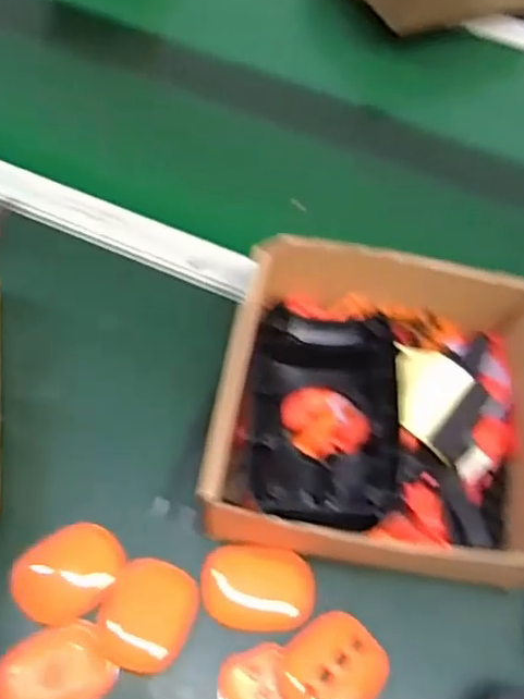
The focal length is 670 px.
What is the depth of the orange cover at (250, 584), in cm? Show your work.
Edge pixels: (200, 590), (315, 590)
Actual size ~ 7.2 cm
Size in pixels = 315 - 200 = 115 px
Distance = focal length * actual size / size in pixels = 670 * 7.2 / 115 = 41.9 cm
